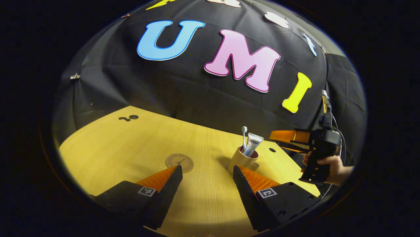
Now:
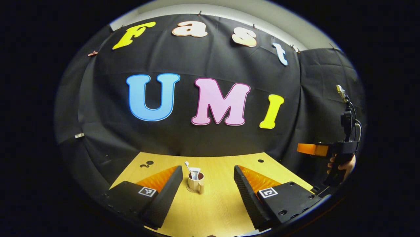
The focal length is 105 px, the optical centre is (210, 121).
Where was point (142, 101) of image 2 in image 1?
[153, 40]
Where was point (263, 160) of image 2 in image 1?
[274, 150]
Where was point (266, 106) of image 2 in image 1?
[294, 84]
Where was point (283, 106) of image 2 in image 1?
[309, 92]
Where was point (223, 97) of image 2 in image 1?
[250, 53]
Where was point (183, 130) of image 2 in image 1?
[190, 79]
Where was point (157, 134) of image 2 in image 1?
[156, 81]
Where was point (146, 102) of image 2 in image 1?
[157, 41]
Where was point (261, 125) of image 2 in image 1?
[284, 104]
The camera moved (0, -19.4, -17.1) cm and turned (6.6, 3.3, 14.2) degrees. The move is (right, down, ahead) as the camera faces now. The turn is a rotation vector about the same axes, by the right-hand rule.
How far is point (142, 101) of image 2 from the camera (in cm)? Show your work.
Same point in image 1: (153, 40)
Lens distortion: too large to triangulate
Depth by eye ≈ 51.2 cm
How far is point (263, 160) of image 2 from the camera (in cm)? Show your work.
Same point in image 1: (274, 150)
Lens distortion: too large to triangulate
Depth by eye ≈ 71.0 cm
